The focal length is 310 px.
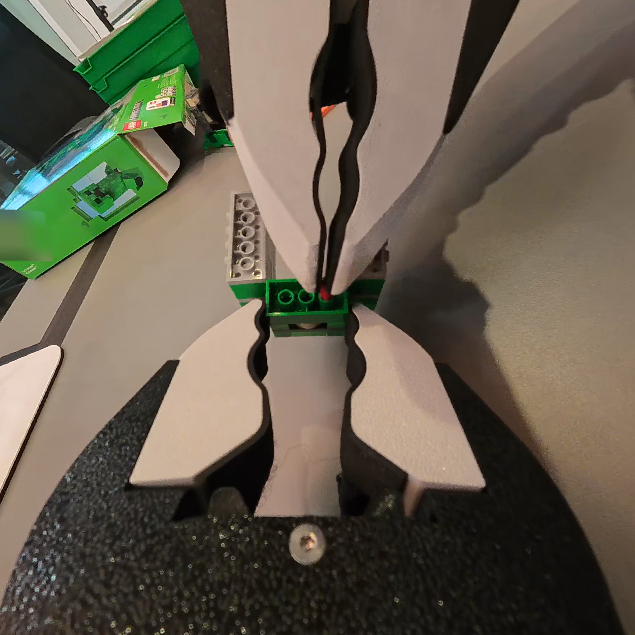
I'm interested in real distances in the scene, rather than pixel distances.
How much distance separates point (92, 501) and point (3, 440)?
313mm

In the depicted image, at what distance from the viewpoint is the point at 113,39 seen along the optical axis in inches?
17.85

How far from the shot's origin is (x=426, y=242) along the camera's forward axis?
7.48 inches

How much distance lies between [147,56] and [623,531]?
69.1cm

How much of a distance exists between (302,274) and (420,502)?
2.78 inches

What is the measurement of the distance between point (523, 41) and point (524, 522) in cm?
34.3

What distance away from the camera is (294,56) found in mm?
82

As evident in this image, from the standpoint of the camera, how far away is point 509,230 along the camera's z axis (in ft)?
0.563

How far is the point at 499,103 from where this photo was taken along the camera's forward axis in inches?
9.03

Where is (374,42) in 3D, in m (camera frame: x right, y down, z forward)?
(0.014, -0.070, 0.082)

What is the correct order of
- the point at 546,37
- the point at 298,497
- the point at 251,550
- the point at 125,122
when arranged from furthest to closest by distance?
the point at 125,122, the point at 546,37, the point at 298,497, the point at 251,550

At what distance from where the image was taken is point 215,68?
8.1 cm

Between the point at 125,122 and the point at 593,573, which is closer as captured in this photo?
the point at 593,573

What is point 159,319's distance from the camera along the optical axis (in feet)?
0.861

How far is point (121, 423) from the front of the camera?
7.1 centimetres

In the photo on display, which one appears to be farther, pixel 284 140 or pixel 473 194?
pixel 473 194

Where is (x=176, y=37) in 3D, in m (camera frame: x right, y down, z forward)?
(-0.206, -0.406, 0.459)

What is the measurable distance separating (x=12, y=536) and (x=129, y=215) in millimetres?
370

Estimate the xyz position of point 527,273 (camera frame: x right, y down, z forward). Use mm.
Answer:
(101, -21, 155)

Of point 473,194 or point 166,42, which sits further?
point 166,42

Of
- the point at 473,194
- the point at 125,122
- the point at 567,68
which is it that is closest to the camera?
the point at 473,194

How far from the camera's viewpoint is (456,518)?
2.22 inches

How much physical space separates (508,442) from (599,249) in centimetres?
12.9
